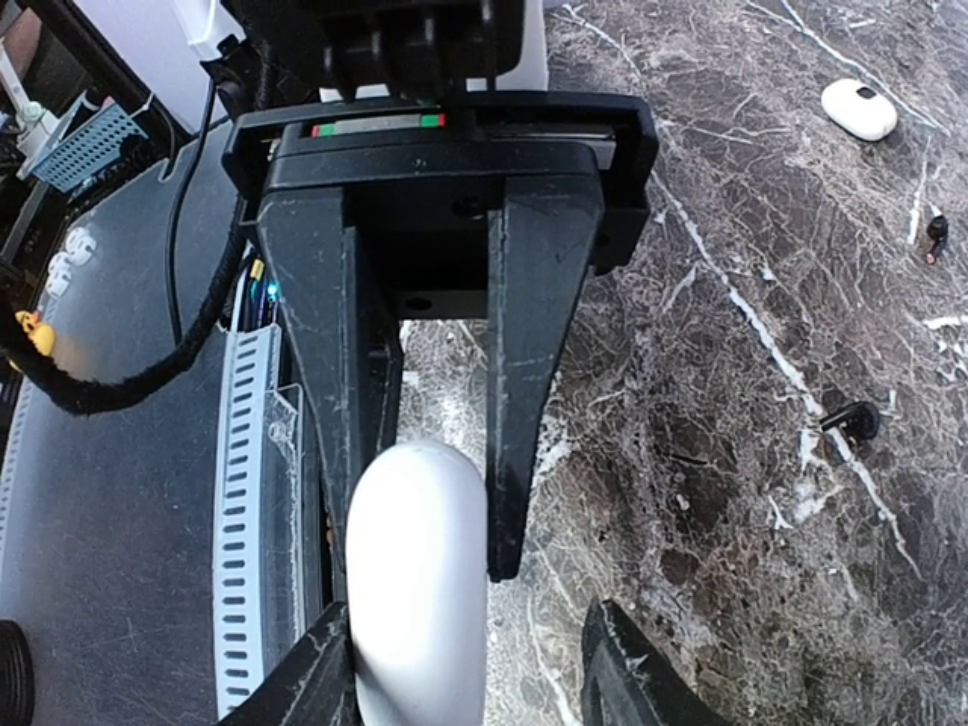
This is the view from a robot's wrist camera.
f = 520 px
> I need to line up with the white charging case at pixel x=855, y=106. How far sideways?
Right by 10.0in.
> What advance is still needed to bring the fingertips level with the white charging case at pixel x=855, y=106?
9.3in.
